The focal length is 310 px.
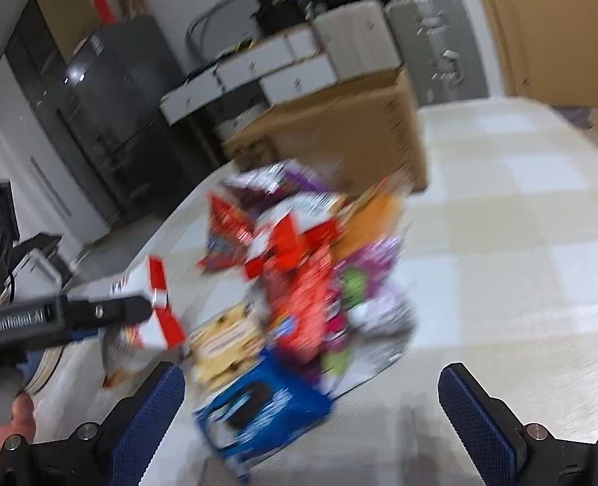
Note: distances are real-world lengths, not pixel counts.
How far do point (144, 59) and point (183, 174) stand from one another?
99.6 cm

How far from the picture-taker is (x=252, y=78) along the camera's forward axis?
5.275 ft

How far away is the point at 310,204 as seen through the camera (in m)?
0.269

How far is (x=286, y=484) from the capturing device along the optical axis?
134 millimetres

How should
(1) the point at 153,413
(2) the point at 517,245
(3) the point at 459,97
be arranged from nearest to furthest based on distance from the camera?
(1) the point at 153,413 < (2) the point at 517,245 < (3) the point at 459,97

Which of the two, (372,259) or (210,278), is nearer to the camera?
(372,259)

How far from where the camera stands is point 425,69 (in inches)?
50.72

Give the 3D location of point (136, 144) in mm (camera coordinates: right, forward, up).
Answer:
(-1260, 2105, 801)

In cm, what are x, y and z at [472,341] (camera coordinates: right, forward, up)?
(10.3, 15.6, -5.6)

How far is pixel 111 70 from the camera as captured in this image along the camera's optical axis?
5.569 feet

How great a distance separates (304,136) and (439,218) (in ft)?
0.490

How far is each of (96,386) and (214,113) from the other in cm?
198.8

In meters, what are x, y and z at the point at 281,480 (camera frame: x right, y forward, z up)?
(-0.011, 0.137, -0.132)

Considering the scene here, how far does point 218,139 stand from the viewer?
6.730 feet

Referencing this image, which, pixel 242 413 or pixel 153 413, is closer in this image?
pixel 153 413

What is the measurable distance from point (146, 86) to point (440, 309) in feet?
7.900

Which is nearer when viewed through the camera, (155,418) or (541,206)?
(155,418)

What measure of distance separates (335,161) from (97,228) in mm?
3565

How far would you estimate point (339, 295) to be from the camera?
16.5cm

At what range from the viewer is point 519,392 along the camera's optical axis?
0.391 ft

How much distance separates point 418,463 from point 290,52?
1777 mm

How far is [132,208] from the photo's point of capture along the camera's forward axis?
8.655 feet

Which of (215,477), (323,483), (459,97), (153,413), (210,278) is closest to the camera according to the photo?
(153,413)
